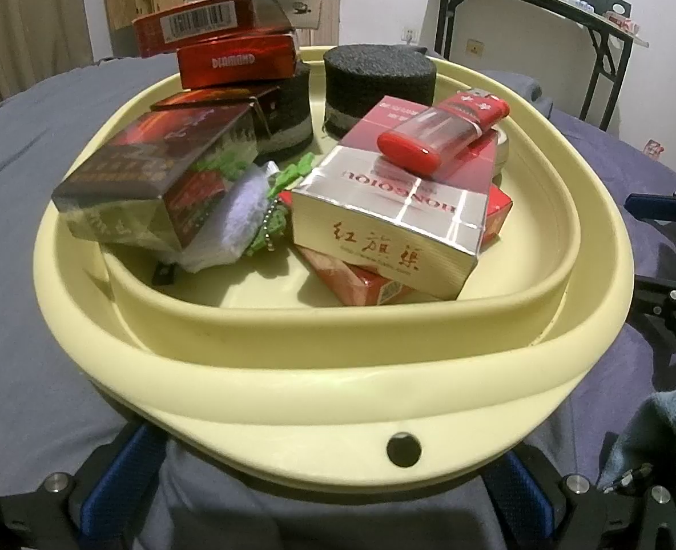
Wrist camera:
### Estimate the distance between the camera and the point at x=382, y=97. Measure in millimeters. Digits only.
146

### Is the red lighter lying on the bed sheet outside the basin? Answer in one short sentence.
No, it is lying on top of a box in the basin.

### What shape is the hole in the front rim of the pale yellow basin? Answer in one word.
Round

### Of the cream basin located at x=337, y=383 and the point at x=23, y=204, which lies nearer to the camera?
cream basin located at x=337, y=383

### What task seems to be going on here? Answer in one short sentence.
Grippers seem to be holding or moving a basin filled with small items.

